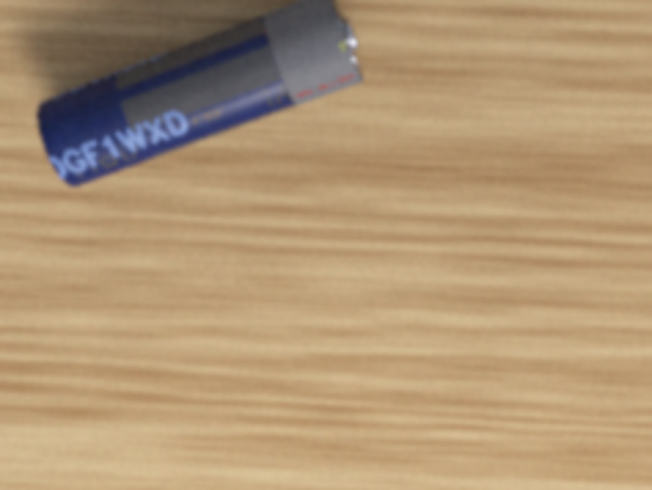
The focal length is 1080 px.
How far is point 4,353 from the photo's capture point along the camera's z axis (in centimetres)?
27.9

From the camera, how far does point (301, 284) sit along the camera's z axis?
0.890 feet

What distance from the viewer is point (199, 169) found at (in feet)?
0.842

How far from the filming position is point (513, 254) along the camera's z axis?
26.9 cm

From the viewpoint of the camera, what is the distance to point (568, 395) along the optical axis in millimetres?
287

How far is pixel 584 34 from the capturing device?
0.802ft

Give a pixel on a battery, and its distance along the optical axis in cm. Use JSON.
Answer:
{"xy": [199, 89], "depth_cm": 22.7}

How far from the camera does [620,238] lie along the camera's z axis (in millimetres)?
267

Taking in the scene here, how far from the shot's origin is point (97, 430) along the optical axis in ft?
0.951

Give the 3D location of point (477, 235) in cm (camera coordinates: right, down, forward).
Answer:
(3.7, -0.2, 26.6)
